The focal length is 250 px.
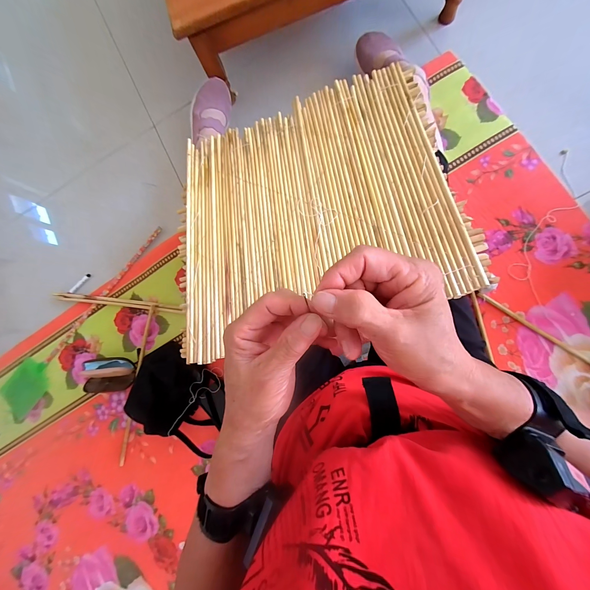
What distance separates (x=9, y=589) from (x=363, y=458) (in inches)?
51.12

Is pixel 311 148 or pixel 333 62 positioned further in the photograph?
pixel 333 62

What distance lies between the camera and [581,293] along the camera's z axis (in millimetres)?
598

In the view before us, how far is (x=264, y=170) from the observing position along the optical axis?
511 mm

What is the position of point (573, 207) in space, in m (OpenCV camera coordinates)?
(0.662, -0.207, 0.592)

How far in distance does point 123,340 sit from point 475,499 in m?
0.869

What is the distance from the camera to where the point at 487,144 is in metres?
0.626

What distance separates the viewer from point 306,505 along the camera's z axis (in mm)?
201

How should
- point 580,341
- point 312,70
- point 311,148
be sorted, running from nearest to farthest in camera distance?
point 311,148, point 580,341, point 312,70

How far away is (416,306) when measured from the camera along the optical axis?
15.9 cm

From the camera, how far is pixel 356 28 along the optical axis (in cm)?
72.8

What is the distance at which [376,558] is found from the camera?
0.549ft

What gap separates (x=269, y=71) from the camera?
0.778 metres

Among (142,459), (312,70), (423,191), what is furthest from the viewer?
(312,70)

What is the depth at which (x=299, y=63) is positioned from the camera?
2.548 ft

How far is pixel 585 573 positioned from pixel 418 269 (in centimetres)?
19.3

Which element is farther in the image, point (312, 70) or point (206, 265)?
point (312, 70)

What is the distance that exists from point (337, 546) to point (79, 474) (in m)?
0.978

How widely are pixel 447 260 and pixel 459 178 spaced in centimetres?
44.0

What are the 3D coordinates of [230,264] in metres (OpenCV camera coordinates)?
(-0.124, -0.059, 0.475)

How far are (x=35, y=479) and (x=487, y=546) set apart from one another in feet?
3.889

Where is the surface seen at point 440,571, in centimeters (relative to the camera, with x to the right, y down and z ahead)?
(9.0, 17.2, 15.5)

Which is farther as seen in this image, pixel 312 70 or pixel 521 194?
pixel 312 70
